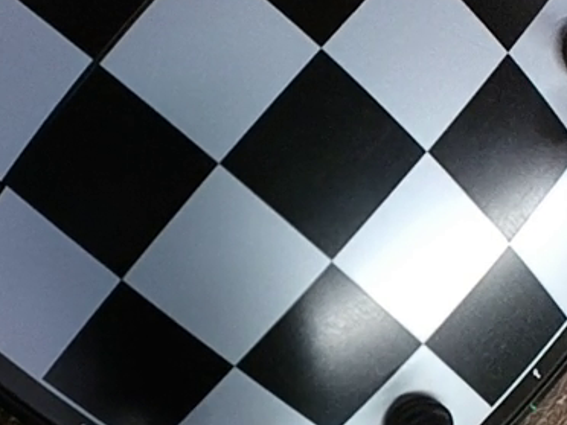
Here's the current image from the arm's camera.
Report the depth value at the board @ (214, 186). 105mm
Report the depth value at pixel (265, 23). 101mm
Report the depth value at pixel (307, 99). 105mm
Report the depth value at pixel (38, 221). 100mm
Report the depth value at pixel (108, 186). 101mm
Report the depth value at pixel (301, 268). 111mm
